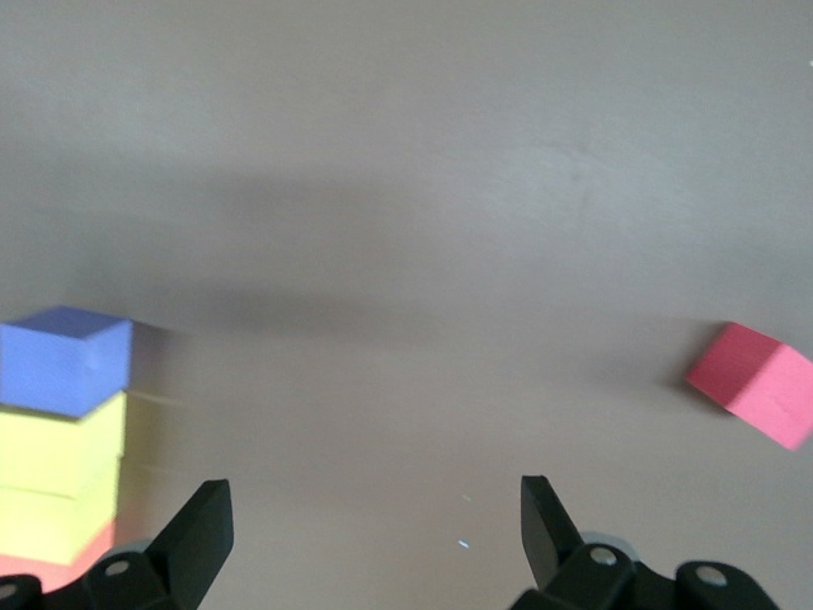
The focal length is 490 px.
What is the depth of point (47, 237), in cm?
38.2
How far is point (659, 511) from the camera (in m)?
0.436
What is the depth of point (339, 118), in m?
0.359
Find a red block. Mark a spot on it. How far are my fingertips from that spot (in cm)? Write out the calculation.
Where the fingertips would meet: pixel (377, 486), depth ≈ 16.4 cm
Red block: pixel (750, 371), depth ≈ 35.0 cm
Forward = object depth − fingertip depth = 35.0 − 16.4 = 18.6 cm
Right of the fingertips ≈ 25.6 cm
Down from the fingertips ≈ -1.3 cm
Straight-line distance = √(forward² + right² + down²) = √(18.6² + 25.6² + (-1.3)²) = 31.7 cm
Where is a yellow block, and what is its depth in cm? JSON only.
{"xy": [52, 454], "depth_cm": 35.9}
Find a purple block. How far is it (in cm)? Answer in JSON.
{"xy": [64, 355], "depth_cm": 34.3}
